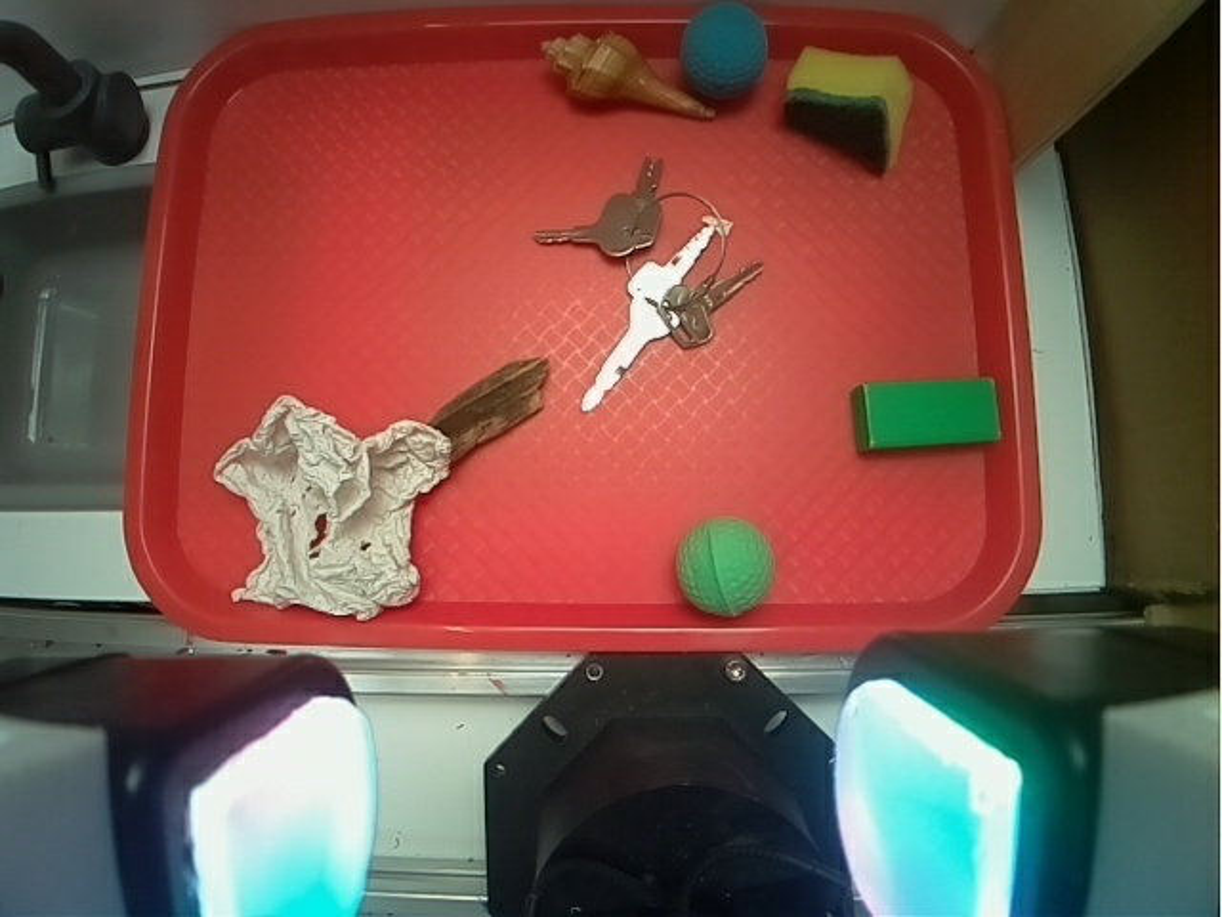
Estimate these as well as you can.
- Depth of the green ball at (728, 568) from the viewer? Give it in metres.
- Approx. 0.257 m.
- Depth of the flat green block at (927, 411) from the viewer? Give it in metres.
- Approx. 0.275 m.
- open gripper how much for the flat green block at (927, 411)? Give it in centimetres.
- Approx. 3.0 cm.
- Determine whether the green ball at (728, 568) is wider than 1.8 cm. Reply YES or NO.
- YES.
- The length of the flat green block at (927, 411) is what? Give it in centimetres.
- Approx. 6.5 cm.
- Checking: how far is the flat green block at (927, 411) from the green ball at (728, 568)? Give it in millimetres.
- Approx. 116 mm.
